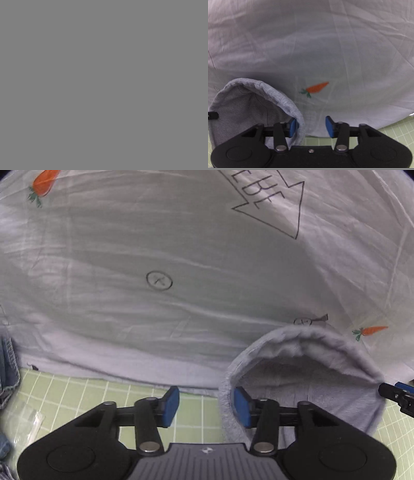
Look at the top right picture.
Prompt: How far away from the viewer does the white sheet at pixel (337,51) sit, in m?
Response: ~0.150m

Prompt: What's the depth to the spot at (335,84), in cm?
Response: ~19.3cm

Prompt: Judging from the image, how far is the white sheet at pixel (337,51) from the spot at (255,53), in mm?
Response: ~135mm

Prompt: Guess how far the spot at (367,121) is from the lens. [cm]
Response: ~25.4cm

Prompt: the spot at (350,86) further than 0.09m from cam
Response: yes

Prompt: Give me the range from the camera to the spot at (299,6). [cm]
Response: ~10.9cm

